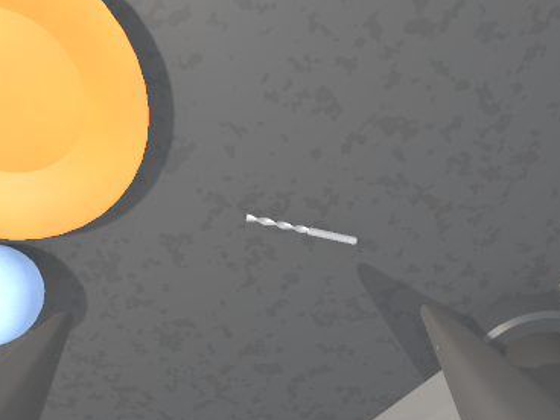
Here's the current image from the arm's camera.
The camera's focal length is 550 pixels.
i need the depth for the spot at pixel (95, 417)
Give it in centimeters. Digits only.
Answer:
40
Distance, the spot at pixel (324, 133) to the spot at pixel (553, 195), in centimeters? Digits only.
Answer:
14
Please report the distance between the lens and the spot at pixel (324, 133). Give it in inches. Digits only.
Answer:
12
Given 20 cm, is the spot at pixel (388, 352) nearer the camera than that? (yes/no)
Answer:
no
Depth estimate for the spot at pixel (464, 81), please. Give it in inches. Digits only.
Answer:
12
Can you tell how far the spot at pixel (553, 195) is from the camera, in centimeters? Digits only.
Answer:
33
